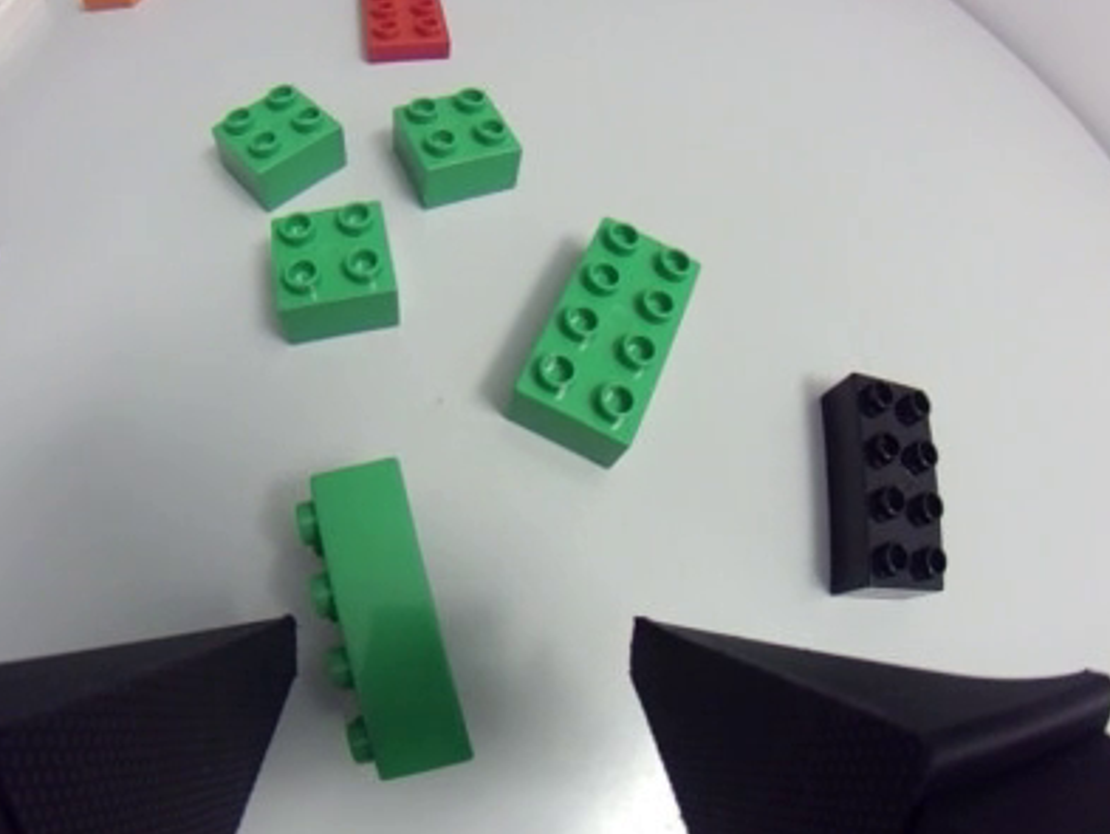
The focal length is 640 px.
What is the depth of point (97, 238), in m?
0.18
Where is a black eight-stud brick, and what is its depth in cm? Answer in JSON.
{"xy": [891, 484], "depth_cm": 15.0}
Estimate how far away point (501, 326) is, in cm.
17.8
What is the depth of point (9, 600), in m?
0.14
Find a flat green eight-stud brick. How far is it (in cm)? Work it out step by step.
Location: (603, 340)
Edge pixels: (552, 313), (663, 368)
Apparent size = √((663 − 552)² + (368 − 313)²) = 124 px
Actual size ≈ 3.1 cm
Distance = focal length × actual size / apparent size = 640 × 3.1 / 124 = 16.0 cm
